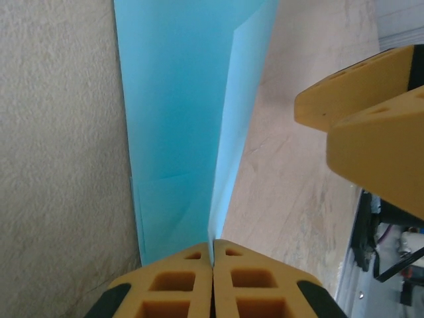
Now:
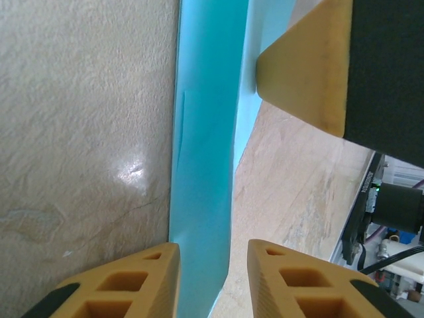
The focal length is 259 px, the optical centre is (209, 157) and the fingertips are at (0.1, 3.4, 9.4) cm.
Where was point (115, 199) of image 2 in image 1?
[63, 290]
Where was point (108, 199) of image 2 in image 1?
[54, 291]
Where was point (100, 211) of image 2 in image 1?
[46, 307]
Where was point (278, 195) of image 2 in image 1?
[262, 226]
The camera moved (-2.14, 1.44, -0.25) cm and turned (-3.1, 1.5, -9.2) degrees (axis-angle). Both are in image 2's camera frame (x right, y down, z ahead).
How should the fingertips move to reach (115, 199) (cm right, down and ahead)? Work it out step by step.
Same point in image 1: (63, 290)
Lens distortion: small
Corrected for the turn = (63, 290) rotated by (3.1, -1.5, 9.2) degrees = (39, 250)
Parallax in x = 39 - 115 = -76 px
Pixels from centre = 39 - 209 = -170 px
Depth = (focal length * move right - pixels from centre * move ahead) / parallax = (259 * (-2.14) - (-170) * (-0.25)) / (-76) = (-554.26 - 42.5) / (-76) = -596.76 / (-76) = 7.9 cm
Right of the camera = (x - centre x) * depth / focal length = (115 - 209) * 7.9 / 259 = -2.9 cm
Down from the camera = (y - centre y) * depth / focal length = (199 - 157) * 7.9 / 259 = 1.3 cm
From the fingertips = (right, down, depth) - fingertips = (-2.9, 1.3, 7.9) - (0.1, 3.4, 9.4) = (-3.0, -2.1, -1.5) cm
Between the fingers? no
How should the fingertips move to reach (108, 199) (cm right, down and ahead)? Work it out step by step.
Same point in image 1: (54, 291)
Lens distortion: small
Corrected for the turn = (54, 291) rotated by (3.1, -1.5, 9.2) degrees = (30, 249)
Parallax in x = 30 - 108 = -78 px
Pixels from centre = 30 - 209 = -179 px
Depth = (focal length * move right - pixels from centre * move ahead) / parallax = (259 * (-2.14) - (-179) * (-0.25)) / (-78) = (-554.26 - 44.75) / (-78) = -599.01 / (-78) = 7.7 cm
Right of the camera = (x - centre x) * depth / focal length = (108 - 209) * 7.7 / 259 = -3.0 cm
Down from the camera = (y - centre y) * depth / focal length = (199 - 157) * 7.7 / 259 = 1.2 cm
From the fingertips = (right, down, depth) - fingertips = (-3.0, 1.2, 7.7) - (0.1, 3.4, 9.4) = (-3.1, -2.2, -1.7) cm
Between the fingers? no
